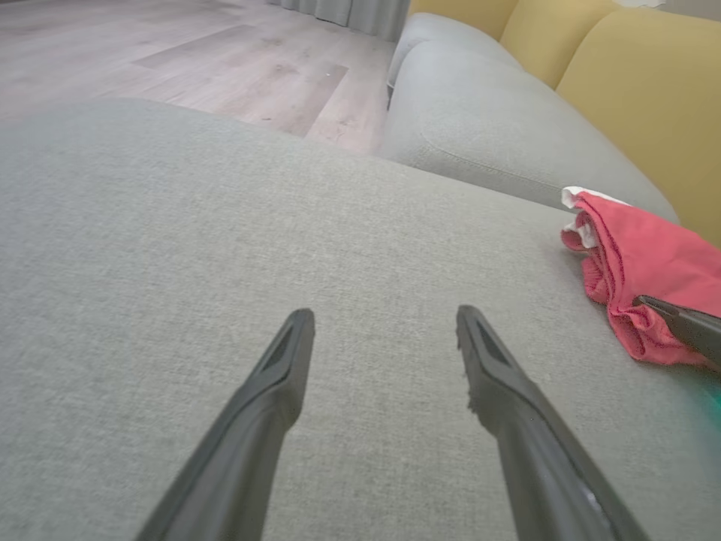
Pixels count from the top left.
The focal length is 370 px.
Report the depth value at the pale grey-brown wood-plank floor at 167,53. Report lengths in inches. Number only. 64.6
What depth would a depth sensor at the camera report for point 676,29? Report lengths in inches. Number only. 35.1
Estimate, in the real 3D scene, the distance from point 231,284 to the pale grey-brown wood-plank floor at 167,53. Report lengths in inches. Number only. 73.8
